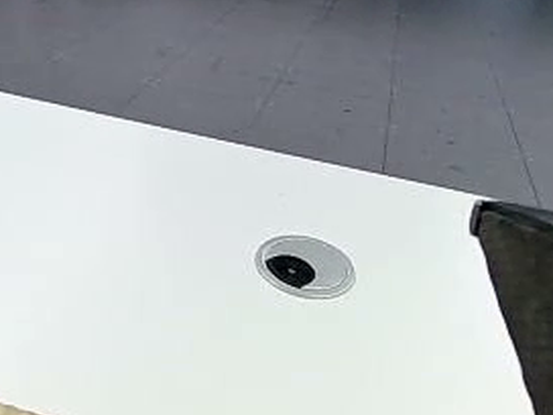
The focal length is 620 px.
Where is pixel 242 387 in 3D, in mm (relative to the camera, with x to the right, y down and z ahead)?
(-16, 82, 286)

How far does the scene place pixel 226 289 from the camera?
0.339 meters

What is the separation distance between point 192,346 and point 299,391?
0.056 metres

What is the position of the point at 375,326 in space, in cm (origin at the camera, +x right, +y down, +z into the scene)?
(5.1, 6.2, 33.4)

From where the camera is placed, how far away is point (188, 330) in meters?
0.310

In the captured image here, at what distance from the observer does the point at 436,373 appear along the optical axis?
0.313 metres

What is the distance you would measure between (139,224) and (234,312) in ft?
0.304

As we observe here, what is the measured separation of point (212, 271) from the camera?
351mm

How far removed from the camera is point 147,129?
48.5cm

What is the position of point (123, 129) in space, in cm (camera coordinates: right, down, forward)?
(-12.2, -6.2, 47.9)

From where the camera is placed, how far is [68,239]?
356 millimetres

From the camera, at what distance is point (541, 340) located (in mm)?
83

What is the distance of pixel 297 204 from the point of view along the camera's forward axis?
0.422 m

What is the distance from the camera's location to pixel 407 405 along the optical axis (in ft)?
0.960

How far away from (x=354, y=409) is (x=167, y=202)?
0.601 feet
